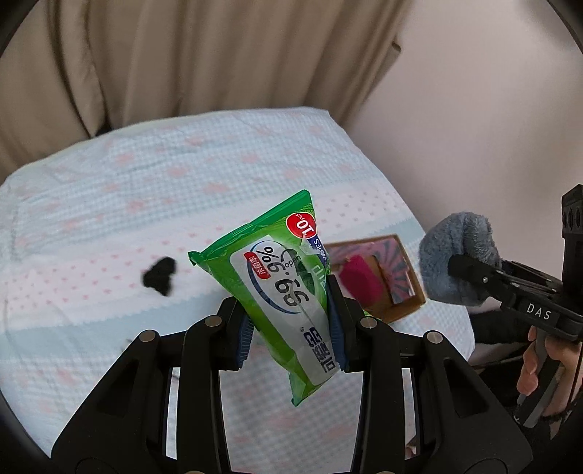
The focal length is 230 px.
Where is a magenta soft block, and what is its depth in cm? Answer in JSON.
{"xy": [360, 280], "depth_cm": 44.0}
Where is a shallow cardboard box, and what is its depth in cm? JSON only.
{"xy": [407, 298], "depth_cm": 43.8}
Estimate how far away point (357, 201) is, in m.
0.645
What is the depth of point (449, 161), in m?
0.632
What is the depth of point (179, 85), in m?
0.568
